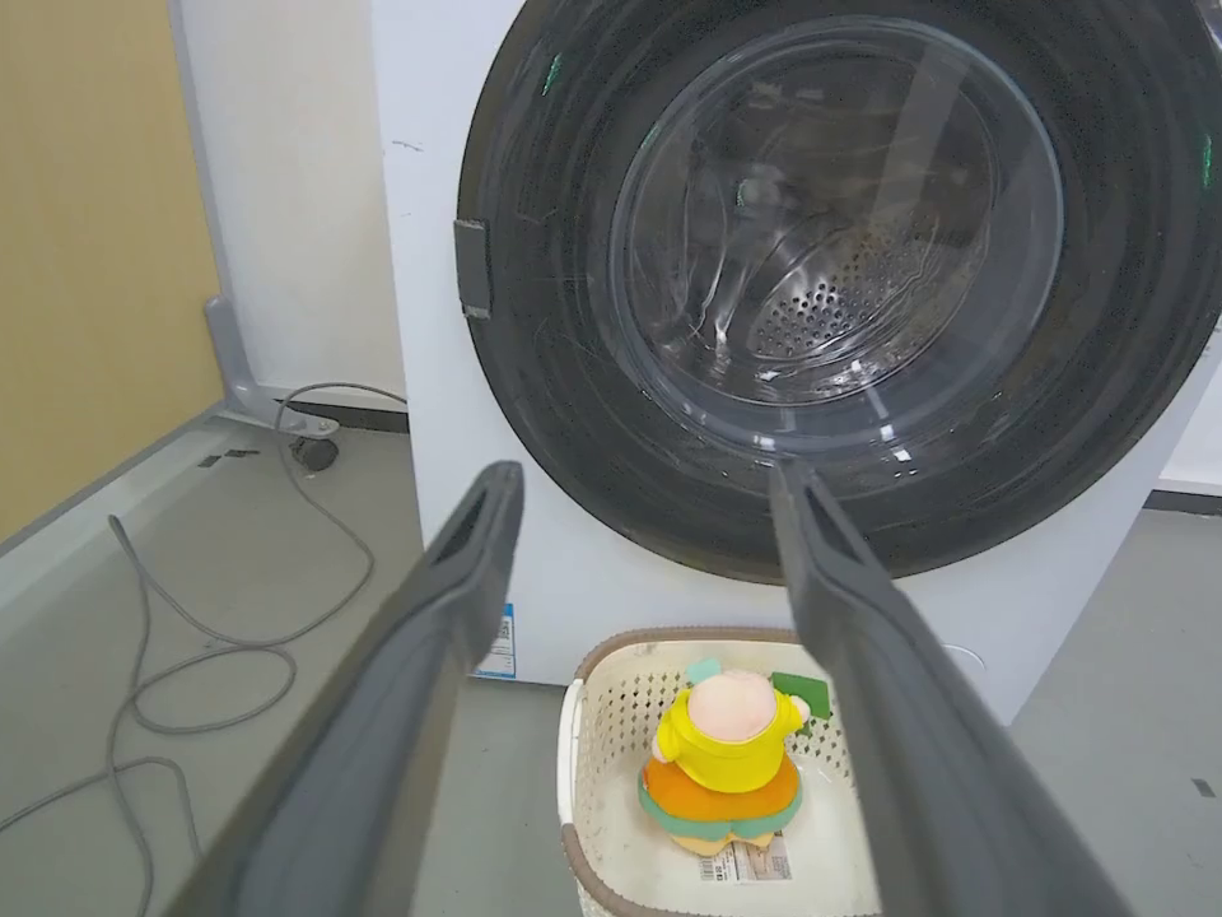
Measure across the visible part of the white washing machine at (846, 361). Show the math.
True size ≈ 60.1 cm
Edges: (405, 361), (1217, 361)
Apparent size = 1217 - 405 = 812 px
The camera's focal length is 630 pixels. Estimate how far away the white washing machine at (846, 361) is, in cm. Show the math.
Distance = focal length * true size / apparent size = 630 * 60.1 / 812 = 46.6 cm
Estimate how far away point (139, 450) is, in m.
0.88
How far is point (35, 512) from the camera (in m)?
0.73
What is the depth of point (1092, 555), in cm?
53.4
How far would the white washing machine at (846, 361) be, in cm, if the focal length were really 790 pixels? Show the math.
Distance = focal length * true size / apparent size = 790 * 60.1 / 812 = 58.5 cm
